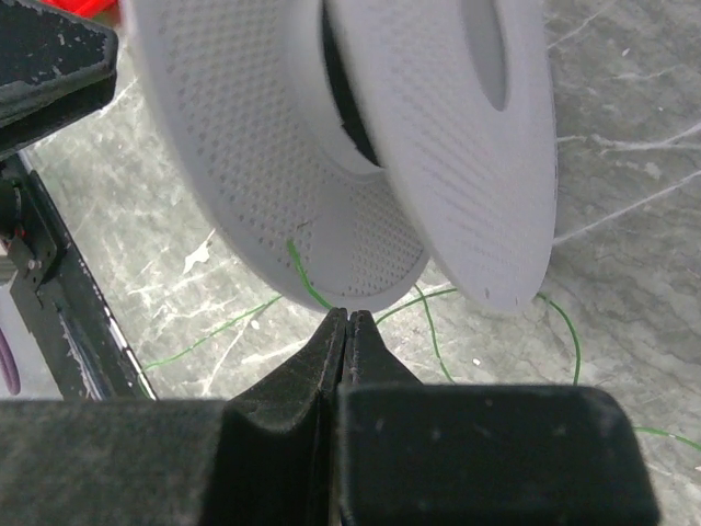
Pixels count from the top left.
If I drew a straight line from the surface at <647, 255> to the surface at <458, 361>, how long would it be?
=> 11.6 cm
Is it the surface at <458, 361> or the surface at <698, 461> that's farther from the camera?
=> The surface at <458, 361>
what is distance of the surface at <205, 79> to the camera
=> 13.1 cm
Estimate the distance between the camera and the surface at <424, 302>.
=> 29.2 cm
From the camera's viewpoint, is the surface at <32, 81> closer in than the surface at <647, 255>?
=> Yes
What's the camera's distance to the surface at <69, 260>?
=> 50.2 cm
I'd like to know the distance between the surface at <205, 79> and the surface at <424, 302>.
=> 19.8 cm
